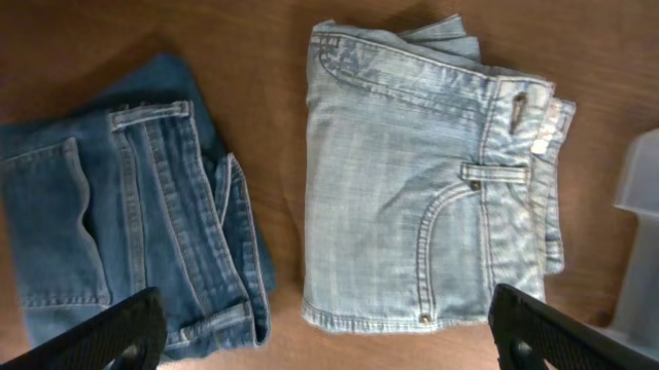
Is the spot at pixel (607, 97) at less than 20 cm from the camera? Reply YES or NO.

NO.

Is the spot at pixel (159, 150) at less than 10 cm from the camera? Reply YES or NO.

NO.

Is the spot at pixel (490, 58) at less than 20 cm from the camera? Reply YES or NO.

NO.

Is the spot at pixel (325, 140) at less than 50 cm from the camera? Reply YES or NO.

YES.

